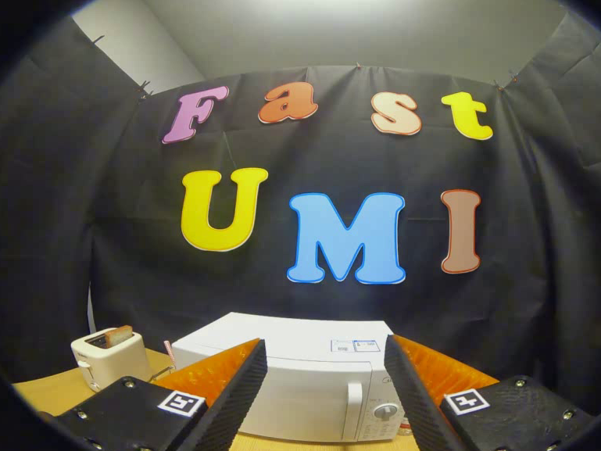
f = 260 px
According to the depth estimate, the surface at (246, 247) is 75.8 cm from the camera.
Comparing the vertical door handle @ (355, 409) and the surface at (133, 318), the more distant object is the surface at (133, 318).
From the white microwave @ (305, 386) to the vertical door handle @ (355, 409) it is 9.3 cm.
